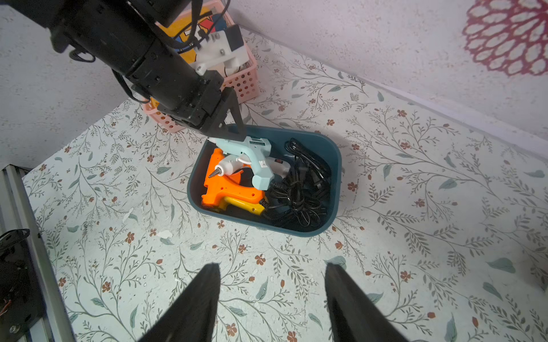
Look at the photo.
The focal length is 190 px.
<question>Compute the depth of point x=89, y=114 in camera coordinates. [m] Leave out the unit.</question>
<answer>0.561</answer>
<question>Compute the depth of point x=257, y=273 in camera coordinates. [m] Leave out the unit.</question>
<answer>0.311</answer>
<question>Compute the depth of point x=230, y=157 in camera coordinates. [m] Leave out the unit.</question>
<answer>0.334</answer>
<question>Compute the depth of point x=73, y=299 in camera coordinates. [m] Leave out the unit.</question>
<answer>0.332</answer>
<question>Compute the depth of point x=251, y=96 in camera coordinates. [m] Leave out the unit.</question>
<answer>0.476</answer>
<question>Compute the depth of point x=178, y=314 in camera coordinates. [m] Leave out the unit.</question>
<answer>0.063</answer>
